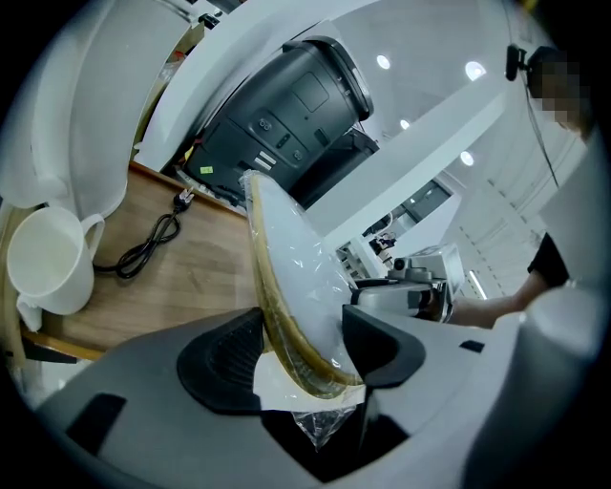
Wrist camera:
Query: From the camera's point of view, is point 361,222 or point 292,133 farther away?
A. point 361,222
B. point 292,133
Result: A
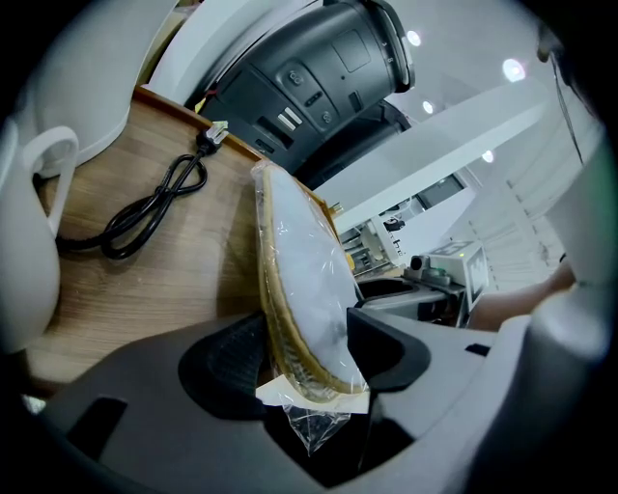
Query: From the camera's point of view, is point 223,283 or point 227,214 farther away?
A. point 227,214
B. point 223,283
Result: A
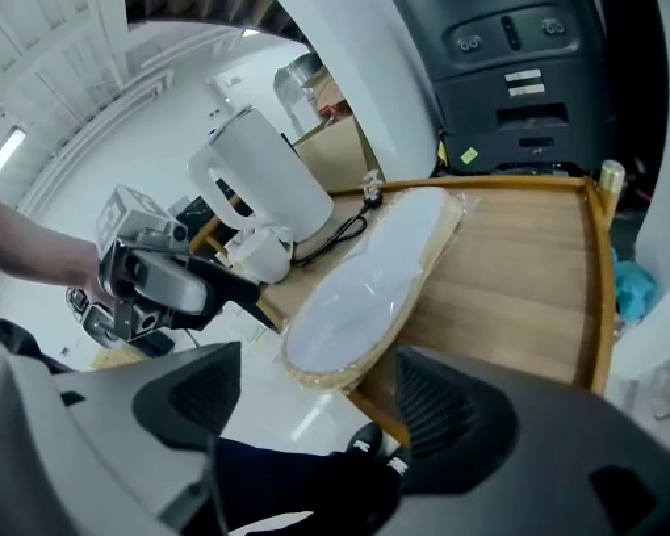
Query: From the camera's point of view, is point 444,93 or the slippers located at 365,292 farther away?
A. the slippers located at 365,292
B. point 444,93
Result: B
